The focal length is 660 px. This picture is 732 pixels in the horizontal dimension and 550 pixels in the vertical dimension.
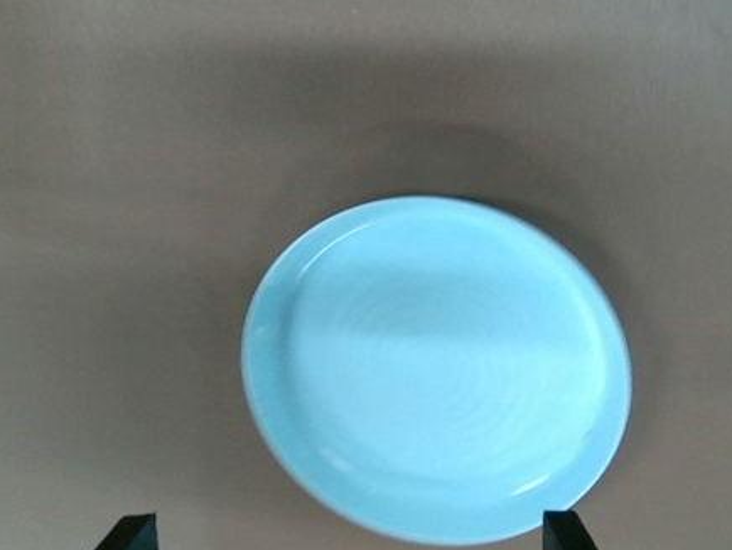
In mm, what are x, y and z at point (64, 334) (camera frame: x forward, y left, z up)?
(377, 171, -34)

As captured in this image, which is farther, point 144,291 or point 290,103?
point 144,291

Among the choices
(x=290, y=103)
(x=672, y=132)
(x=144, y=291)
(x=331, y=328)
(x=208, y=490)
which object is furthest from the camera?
(x=208, y=490)

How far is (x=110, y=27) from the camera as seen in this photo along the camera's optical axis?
0.311 meters

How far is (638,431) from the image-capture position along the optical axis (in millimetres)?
309

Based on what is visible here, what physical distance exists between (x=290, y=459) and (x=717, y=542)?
22.3cm

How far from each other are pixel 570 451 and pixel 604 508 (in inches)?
1.76

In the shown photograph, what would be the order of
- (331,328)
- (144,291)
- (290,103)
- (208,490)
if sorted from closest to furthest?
(290,103)
(331,328)
(144,291)
(208,490)

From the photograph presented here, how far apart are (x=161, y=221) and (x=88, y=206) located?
0.042 m

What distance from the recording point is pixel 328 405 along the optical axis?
345 millimetres

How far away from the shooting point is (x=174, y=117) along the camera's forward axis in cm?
31.7

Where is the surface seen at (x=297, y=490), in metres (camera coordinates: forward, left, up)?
(0.373, 0.039, -0.123)

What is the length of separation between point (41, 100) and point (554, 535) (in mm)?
316

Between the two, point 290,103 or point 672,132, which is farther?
point 290,103

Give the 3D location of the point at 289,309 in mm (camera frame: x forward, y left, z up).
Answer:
(330, 38, -17)

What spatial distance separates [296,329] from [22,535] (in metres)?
0.269

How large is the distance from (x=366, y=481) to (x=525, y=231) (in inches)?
6.46

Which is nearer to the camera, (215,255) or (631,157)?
(631,157)

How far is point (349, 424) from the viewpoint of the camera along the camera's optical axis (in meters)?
0.346

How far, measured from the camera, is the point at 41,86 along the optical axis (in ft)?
1.083

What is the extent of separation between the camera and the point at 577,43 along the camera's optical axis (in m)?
0.261

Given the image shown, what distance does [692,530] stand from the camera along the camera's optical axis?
318 mm

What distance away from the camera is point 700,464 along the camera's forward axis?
1.003 feet
